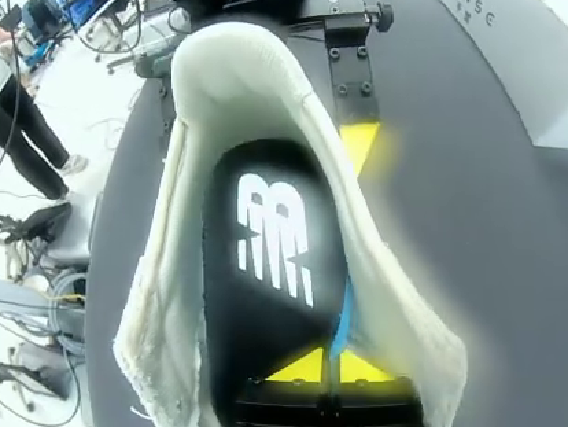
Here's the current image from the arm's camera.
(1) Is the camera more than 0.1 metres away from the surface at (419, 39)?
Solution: yes
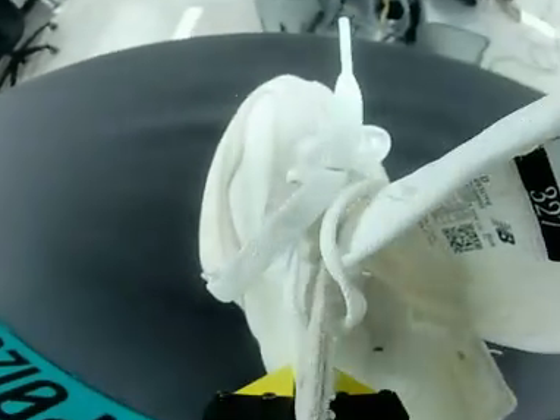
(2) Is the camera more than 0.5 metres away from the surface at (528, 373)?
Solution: no
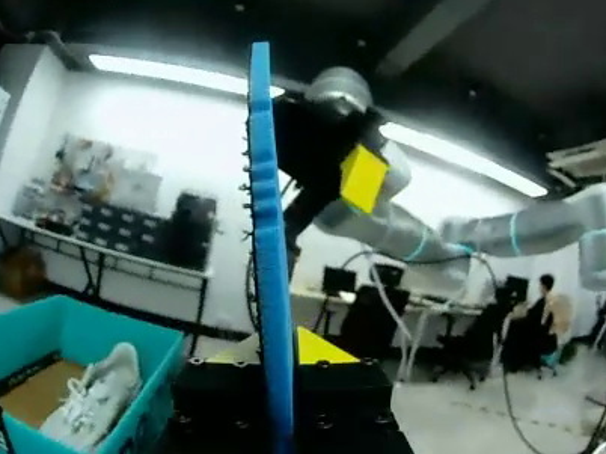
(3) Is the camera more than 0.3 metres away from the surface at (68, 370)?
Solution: yes
